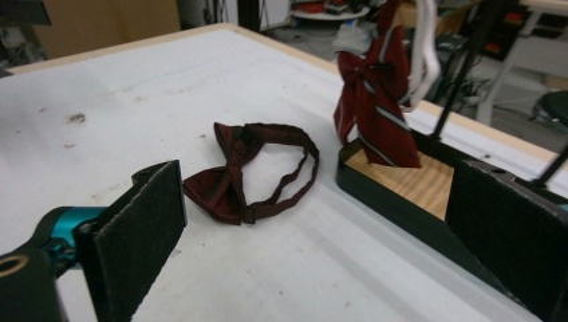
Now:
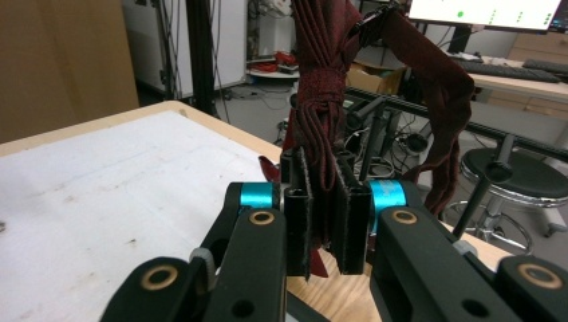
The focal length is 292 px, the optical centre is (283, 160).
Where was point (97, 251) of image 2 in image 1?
[170, 142]
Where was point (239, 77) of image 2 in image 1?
[283, 18]
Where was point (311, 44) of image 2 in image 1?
moved
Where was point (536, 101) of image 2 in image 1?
out of view
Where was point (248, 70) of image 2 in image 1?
[292, 11]
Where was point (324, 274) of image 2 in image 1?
[417, 165]
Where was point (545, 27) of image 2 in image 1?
out of view
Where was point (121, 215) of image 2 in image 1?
[189, 114]
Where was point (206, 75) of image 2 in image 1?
[253, 9]
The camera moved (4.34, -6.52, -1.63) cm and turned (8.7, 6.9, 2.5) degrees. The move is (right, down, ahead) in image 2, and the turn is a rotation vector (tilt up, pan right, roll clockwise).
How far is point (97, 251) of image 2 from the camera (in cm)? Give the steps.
Same point in image 1: (170, 142)
Lens distortion: small
Without the rotation = (170, 142) rotated by (-8.7, -6.9, -2.5) degrees = (127, 193)
Shift in y = 193 - 251 = -58 px
Pixels from centre = 193 - 160 = 33 px
Depth = (focal length * move down - pixels from centre * move ahead) / shift = (292 * (-6.52) - 33 * (-1.63)) / (-58) = (-1903.84 - (-53.79)) / (-58) = -1850.05 / (-58) = 31.9 cm
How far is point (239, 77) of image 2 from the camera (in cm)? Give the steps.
Same point in image 1: (283, 18)
Lens distortion: small
Without the rotation = (283, 18) rotated by (-8.7, -6.9, -2.5) degrees = (244, 69)
Shift in y = 69 - 77 = -8 px, too small to triangulate
Depth ~ 265.2 cm
